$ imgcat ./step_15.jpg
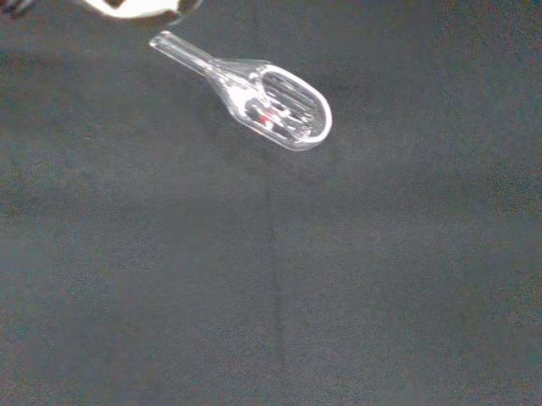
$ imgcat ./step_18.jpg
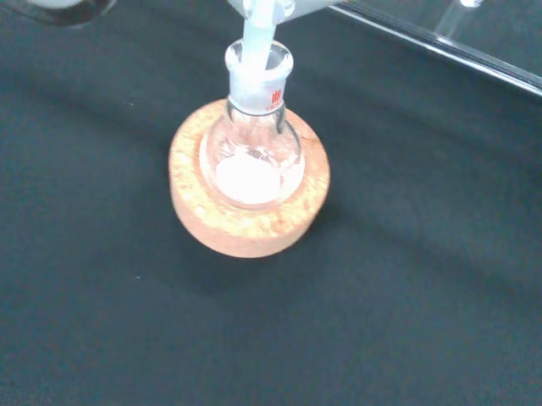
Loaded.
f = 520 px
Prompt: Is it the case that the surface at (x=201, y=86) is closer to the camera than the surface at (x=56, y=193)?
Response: no

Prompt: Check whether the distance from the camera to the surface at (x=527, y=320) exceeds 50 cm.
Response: no

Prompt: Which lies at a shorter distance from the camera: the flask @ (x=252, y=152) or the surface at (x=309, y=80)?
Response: Closer: the flask @ (x=252, y=152)

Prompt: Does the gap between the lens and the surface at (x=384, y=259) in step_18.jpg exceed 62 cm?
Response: no

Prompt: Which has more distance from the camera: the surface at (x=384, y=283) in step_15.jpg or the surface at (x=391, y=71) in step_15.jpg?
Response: That would be the surface at (x=391, y=71) in step_15.jpg.

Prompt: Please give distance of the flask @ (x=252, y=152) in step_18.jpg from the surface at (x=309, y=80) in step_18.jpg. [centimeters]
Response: Around 10.7 cm.

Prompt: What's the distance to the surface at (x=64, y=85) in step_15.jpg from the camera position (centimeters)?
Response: The surface at (x=64, y=85) in step_15.jpg sits about 27.7 cm away.

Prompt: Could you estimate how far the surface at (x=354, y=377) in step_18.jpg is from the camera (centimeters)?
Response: Somewhere near 25.0 cm.

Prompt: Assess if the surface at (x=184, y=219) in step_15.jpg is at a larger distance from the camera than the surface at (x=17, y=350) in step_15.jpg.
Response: yes

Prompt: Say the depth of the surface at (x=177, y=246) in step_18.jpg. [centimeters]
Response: I'd say 26.0 cm.

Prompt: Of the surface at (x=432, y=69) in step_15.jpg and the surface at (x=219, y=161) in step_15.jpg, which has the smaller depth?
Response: The nearer one is the surface at (x=219, y=161) in step_15.jpg.

